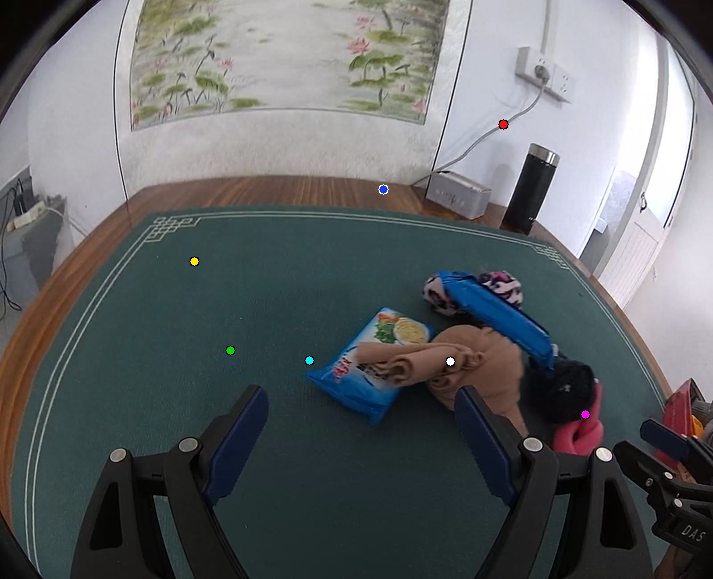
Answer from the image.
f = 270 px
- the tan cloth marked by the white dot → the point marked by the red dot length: 64 cm.
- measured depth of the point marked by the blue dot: 51 cm.
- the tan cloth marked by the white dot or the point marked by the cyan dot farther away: The point marked by the cyan dot.
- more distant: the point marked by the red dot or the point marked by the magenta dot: The point marked by the red dot.
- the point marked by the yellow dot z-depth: 25 cm.
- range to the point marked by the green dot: 19 cm.
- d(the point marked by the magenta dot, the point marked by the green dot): 28 cm.
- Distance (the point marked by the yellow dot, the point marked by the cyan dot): 18 cm.
